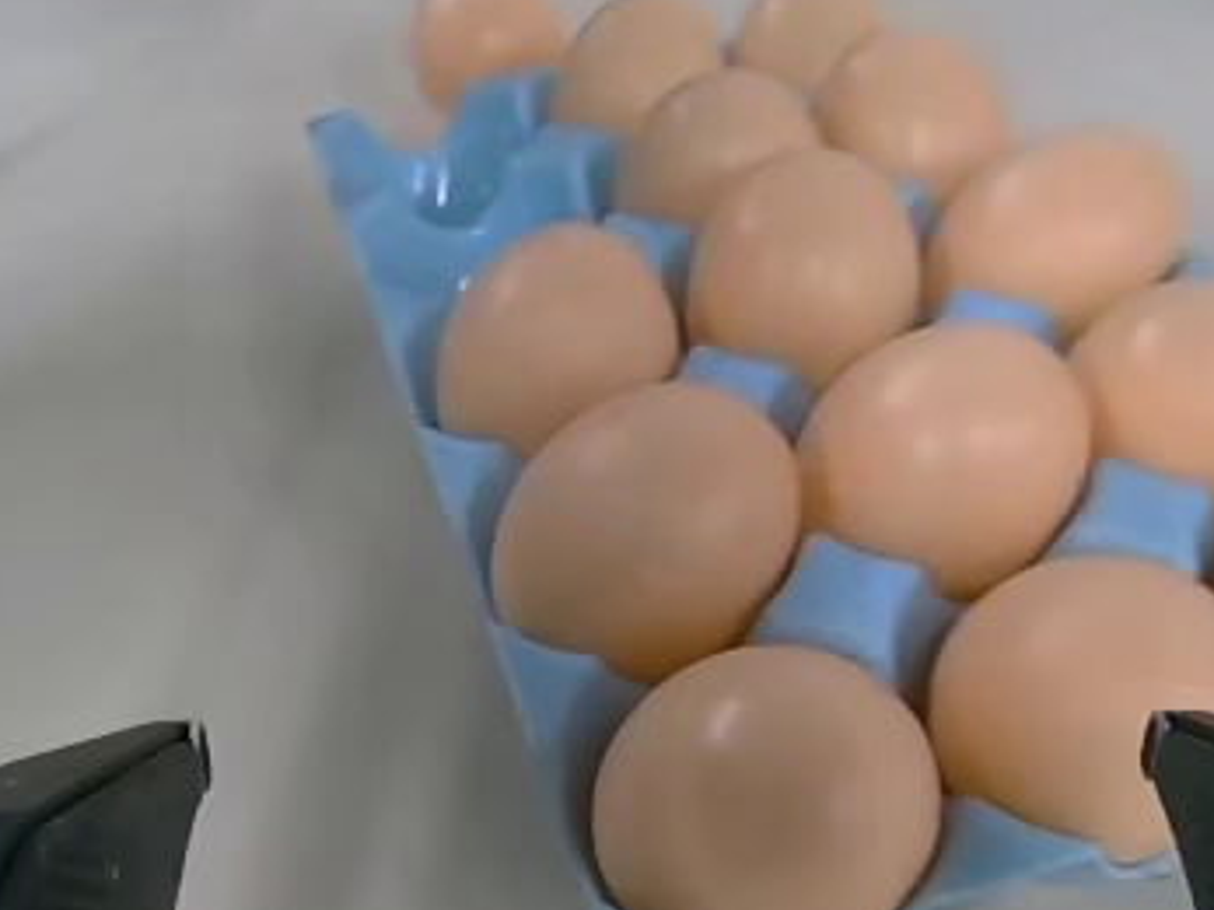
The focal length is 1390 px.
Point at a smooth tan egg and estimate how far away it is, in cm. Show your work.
Position in the image: (767, 803)
Edge pixels: (614, 740), (926, 865)
Apparent size = √((926 - 614)² + (865 - 740)²) = 336 px
True size ≈ 2.9 cm
Depth = focal length · true size / apparent size = 1390 · 2.9 / 336 = 12.0 cm
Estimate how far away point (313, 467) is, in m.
0.195
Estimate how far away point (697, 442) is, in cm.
13.8
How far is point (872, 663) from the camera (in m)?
0.129
